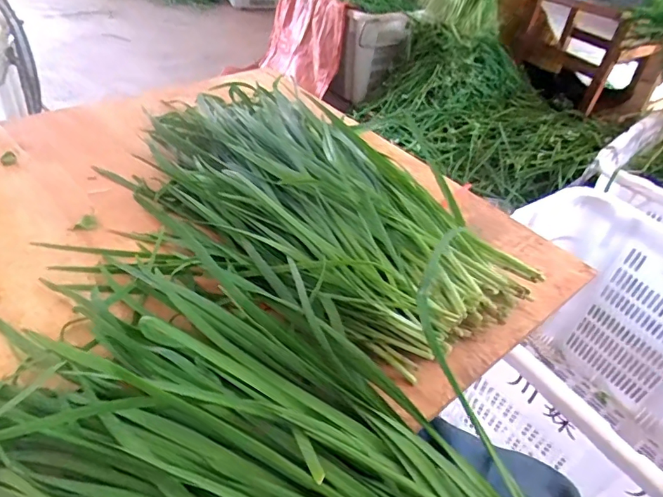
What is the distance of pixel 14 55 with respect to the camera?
52.26 inches

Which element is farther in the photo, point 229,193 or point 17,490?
point 229,193

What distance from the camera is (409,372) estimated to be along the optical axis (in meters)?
0.37

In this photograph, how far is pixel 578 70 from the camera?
215.3cm

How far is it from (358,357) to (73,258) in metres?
0.28

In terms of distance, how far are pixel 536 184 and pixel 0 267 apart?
1.41 metres

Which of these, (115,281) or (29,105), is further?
(29,105)

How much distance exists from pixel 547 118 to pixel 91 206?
5.104ft

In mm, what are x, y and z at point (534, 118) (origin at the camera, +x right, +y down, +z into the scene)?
(707, -452, 1638)

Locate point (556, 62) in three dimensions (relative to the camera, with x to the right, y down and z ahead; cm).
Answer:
(103.8, -85.8, 216.7)

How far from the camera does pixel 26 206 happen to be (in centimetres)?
47.7

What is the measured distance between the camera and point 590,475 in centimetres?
58.1

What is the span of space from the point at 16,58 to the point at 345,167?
1354 mm

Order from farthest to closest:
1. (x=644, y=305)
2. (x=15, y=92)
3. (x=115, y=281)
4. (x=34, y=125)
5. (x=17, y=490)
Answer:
(x=15, y=92) → (x=644, y=305) → (x=34, y=125) → (x=115, y=281) → (x=17, y=490)

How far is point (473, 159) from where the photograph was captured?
1507mm

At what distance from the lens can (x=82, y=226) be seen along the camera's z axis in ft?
1.51

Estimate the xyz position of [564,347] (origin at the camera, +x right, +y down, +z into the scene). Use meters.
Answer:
(0.522, 0.222, 1.052)

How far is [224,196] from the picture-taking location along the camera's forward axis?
18.33 inches

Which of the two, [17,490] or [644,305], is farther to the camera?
[644,305]

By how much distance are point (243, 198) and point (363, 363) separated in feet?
0.69

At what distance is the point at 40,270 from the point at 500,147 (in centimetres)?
141.8

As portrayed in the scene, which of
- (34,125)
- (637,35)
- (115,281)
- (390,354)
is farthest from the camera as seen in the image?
(637,35)

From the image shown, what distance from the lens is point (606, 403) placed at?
96.4cm
